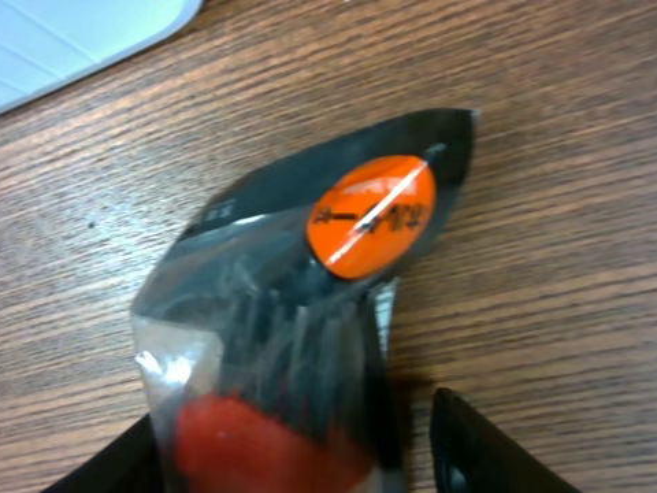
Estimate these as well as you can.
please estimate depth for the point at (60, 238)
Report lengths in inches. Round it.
5 inches
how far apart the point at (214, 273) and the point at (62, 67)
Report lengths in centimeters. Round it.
7 centimeters
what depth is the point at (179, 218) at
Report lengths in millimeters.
108 millimeters
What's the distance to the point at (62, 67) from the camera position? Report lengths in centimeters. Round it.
10 centimeters
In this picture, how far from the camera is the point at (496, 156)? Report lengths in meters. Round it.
0.09 meters
